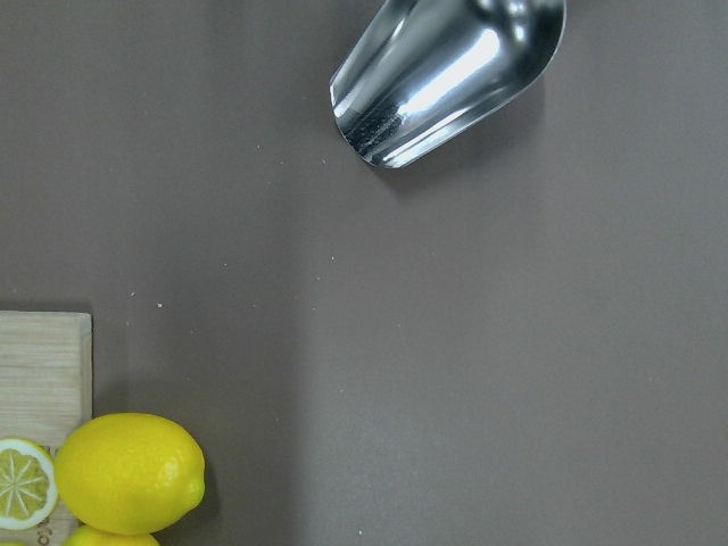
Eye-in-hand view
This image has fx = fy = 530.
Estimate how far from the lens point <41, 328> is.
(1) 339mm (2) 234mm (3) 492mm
1
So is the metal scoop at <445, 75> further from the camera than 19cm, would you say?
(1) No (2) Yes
2
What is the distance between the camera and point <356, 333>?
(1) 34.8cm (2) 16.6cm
1
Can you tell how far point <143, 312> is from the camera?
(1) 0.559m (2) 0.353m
2
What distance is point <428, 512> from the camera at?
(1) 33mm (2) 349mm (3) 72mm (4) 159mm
2
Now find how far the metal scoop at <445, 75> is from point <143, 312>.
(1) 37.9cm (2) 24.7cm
2
